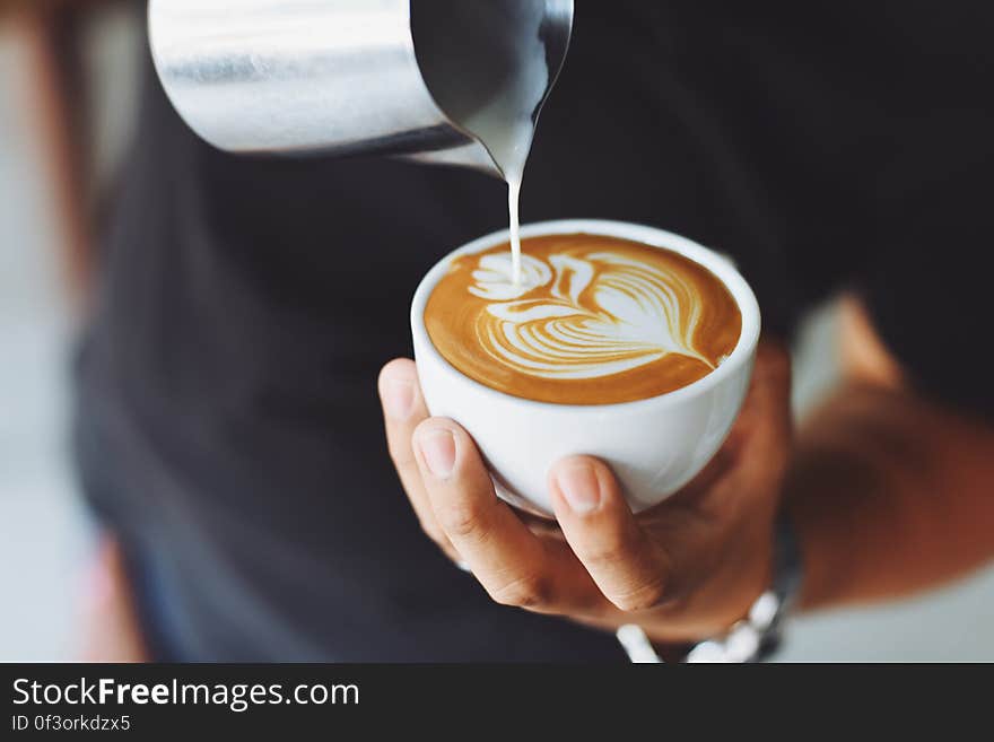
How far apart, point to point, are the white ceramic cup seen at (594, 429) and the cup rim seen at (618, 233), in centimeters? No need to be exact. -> 11 cm
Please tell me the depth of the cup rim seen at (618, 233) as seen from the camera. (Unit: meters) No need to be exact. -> 0.51 m
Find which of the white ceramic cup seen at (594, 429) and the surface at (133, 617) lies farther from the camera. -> the surface at (133, 617)
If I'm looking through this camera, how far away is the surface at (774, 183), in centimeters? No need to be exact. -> 70 cm
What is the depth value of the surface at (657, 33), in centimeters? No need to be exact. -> 65 cm
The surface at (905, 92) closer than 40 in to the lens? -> yes
